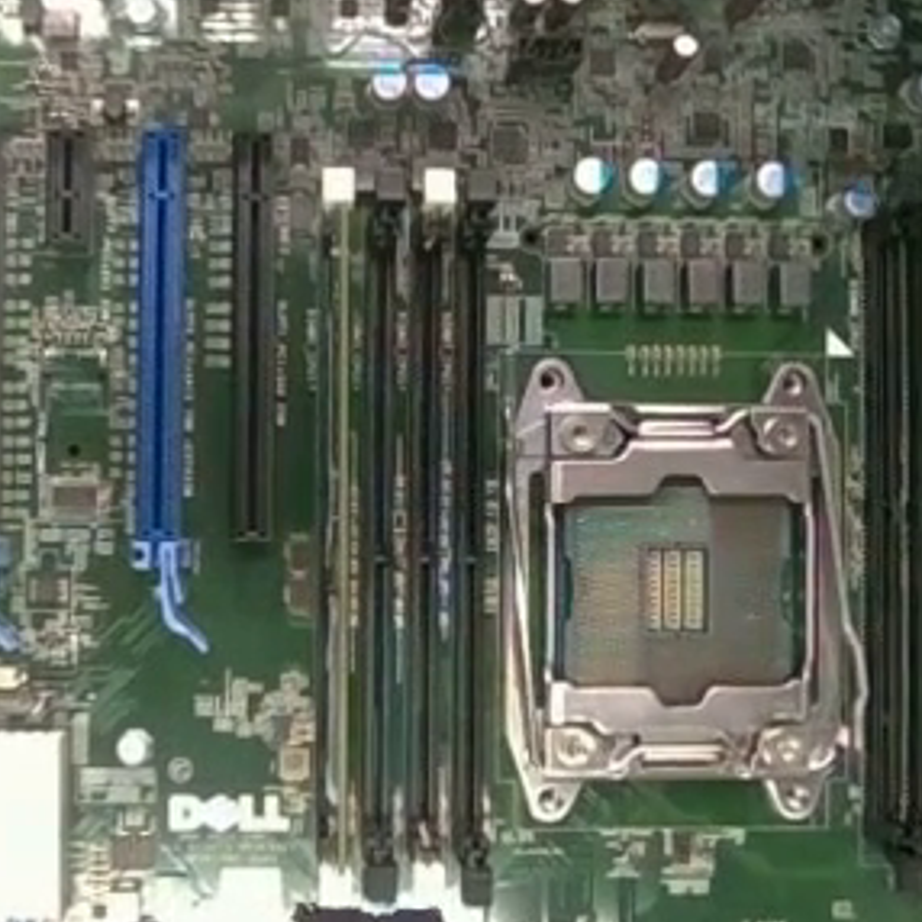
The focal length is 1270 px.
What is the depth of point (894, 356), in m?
0.290
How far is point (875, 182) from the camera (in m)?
0.293
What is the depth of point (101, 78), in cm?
28.9
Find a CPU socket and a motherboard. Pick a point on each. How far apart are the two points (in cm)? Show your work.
CPU socket: at (678, 623), depth ≈ 28.7 cm
Motherboard: at (391, 423), depth ≈ 28.7 cm
Difference in the image plane ≈ 7.9 cm
Depth difference = 28.7 - 28.7 = 0.0 cm
Total distance = √(difference in the image plane² + depth difference²) = √(7.9² + 0.0²) = 7.9 cm
